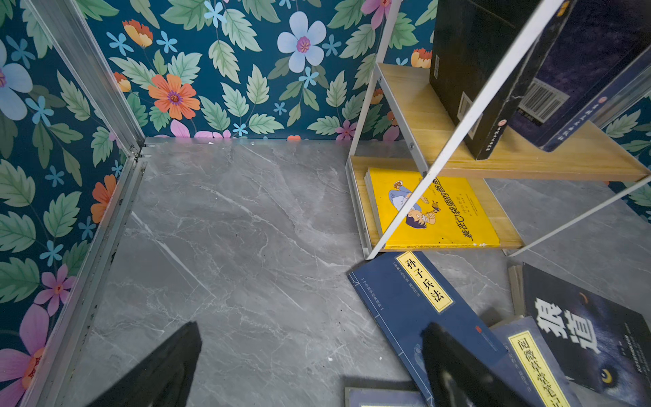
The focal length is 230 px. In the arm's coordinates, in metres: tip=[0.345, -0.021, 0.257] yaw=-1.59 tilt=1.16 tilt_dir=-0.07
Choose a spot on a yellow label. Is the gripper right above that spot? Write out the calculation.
Yellow label: at (428, 284)
Going straight down, the gripper lands at: (290, 381)
Error right in the image ≈ 0.209 m
Error up in the image ≈ 0.116 m
Image right, in the arm's axes = (cos(yaw), sin(yaw)) = (cos(-1.59), sin(-1.59)) = (-0.019, -1.000)
Image up, in the arm's axes = (-sin(yaw), cos(yaw)) = (1.000, -0.019)
Move = error right * image right + error up * image up = 0.209 * (-0.019, -1.000) + 0.116 * (1.000, -0.019) = (0.112, -0.211) m
New position = tip + move = (0.345, -0.021) + (0.112, -0.211) = (0.457, -0.232) m
Distance to move = sqrt(0.112^2 + (-0.211)^2) = 0.239 m
Lined up (within 0.02 m)? 0.239 >= 0.02, so no
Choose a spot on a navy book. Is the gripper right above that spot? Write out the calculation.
Navy book: at (408, 295)
Going straight down, the gripper lands at: (290, 381)
Error right in the image ≈ 0.173 m
Error up in the image ≈ 0.099 m
Image right, in the arm's axes = (cos(yaw), sin(yaw)) = (cos(-1.59), sin(-1.59)) = (-0.019, -1.000)
Image up, in the arm's axes = (-sin(yaw), cos(yaw)) = (1.000, -0.019)
Move = error right * image right + error up * image up = 0.173 * (-0.019, -1.000) + 0.099 * (1.000, -0.019) = (0.096, -0.175) m
New position = tip + move = (0.345, -0.021) + (0.096, -0.175) = (0.441, -0.196) m
Distance to move = sqrt(0.096^2 + (-0.175)^2) = 0.200 m
Lined up (within 0.02 m)? 0.200 >= 0.02, so no
